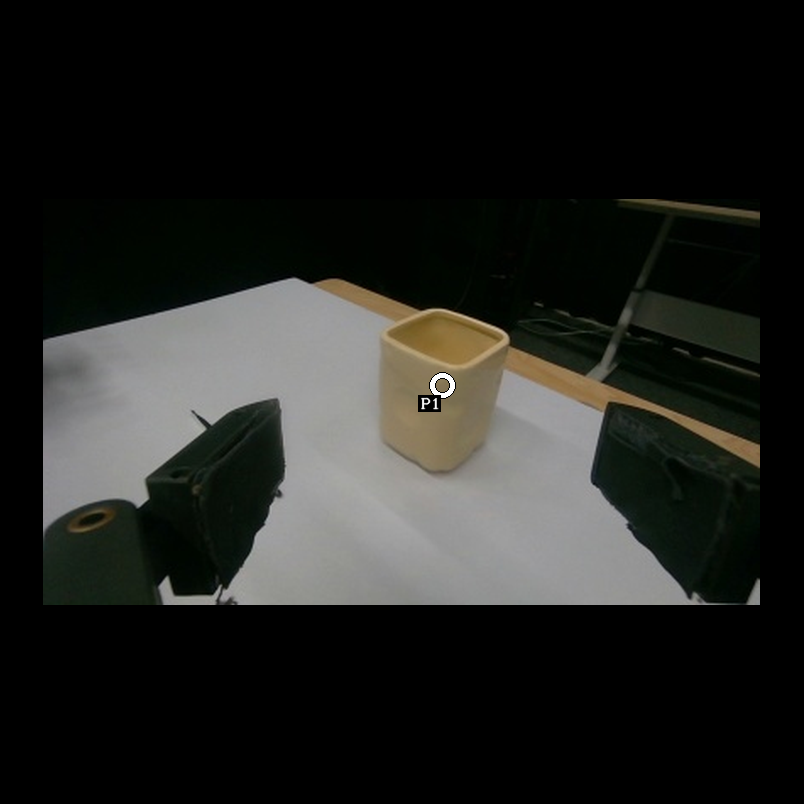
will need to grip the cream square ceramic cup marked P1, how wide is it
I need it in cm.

9.8 centimetres

